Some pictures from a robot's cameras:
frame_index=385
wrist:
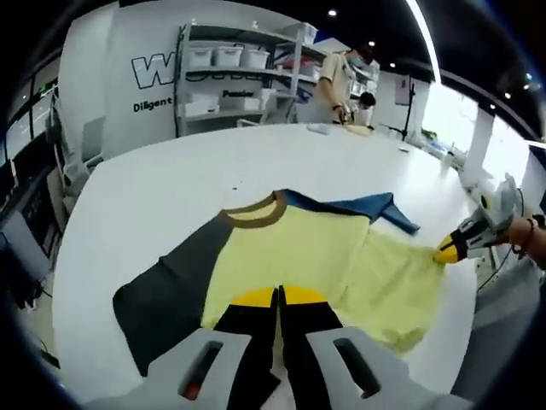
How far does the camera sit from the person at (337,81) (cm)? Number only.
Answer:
131.8
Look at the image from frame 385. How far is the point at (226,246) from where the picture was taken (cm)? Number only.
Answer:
26.1
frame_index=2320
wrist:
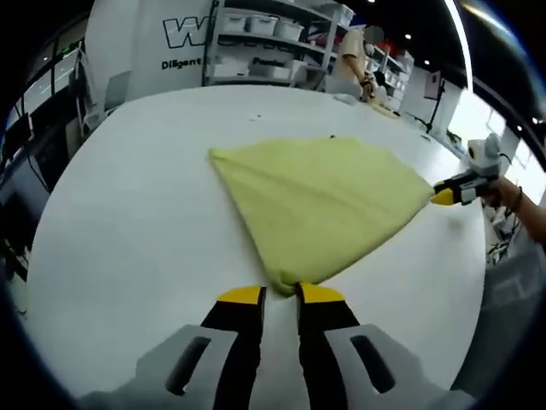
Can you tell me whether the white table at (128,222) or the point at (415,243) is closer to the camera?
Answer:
white table at (128,222)
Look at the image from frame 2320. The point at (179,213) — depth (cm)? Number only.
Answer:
16.1
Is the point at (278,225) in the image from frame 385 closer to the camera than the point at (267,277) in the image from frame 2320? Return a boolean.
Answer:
False
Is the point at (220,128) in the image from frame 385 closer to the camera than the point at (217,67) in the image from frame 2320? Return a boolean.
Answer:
False
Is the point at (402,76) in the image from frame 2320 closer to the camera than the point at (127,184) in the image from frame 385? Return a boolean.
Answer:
False
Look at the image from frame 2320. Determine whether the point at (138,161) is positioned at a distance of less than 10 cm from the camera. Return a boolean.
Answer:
False
